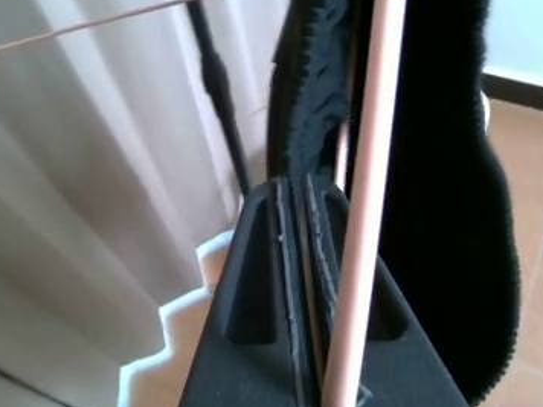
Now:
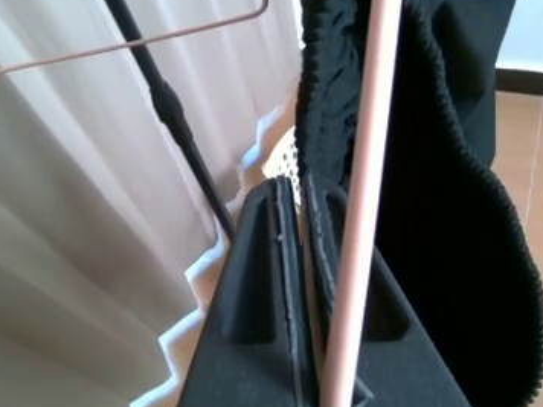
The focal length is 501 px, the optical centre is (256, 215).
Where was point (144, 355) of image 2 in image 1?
[142, 323]
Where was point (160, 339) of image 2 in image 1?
[161, 309]
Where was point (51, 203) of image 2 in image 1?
[74, 158]
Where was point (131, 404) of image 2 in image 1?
[122, 368]
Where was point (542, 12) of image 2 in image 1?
out of view
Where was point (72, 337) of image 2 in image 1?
[77, 296]
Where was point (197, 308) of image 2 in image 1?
[203, 287]
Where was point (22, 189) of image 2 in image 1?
[48, 140]
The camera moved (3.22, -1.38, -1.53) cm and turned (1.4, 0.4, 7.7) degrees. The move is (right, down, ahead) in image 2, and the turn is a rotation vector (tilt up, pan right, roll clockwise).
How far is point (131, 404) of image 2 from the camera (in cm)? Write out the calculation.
Same point in image 1: (122, 368)
Lens distortion: small
Without the rotation = (122, 368) rotated by (-1.4, -0.4, -7.7) degrees = (140, 399)
Shift in x = 140 - 131 = 9 px, too small to triangulate
Depth: about 131.9 cm
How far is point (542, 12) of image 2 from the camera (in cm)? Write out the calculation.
Same point in image 1: out of view, so can't triangulate
Depth: about 139.6 cm
